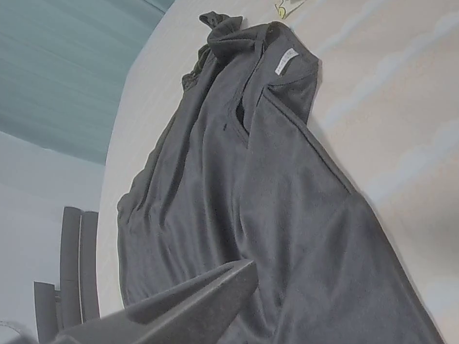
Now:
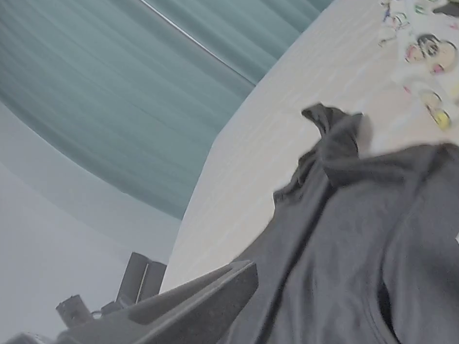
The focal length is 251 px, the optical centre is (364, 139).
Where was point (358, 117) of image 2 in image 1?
[238, 19]
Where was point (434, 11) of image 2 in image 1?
out of view
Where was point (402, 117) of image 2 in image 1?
[264, 15]
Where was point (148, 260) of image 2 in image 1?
[81, 212]
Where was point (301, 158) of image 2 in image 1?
[200, 51]
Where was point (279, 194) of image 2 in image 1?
[186, 78]
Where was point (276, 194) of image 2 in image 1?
[184, 79]
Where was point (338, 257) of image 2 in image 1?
[219, 101]
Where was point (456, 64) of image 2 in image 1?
out of view
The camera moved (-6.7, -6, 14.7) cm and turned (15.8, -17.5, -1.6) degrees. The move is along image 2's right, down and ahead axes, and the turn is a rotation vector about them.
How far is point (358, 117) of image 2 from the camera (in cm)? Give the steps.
Match in image 1: (238, 19)
Lens distortion: too large to triangulate
Depth by eye ~ 26.0 cm
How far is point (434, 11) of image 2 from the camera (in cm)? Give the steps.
Match in image 1: out of view, so can't triangulate
Depth by eye ~ 22.2 cm
